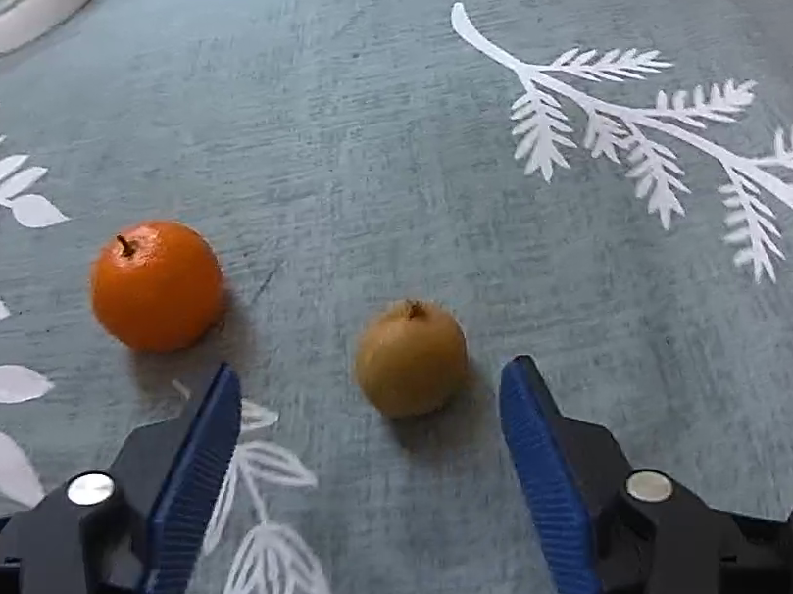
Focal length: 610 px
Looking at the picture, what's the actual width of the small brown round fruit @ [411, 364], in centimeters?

2.8

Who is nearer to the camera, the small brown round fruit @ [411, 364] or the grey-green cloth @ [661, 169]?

small brown round fruit

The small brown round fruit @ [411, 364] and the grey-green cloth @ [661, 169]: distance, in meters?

0.105

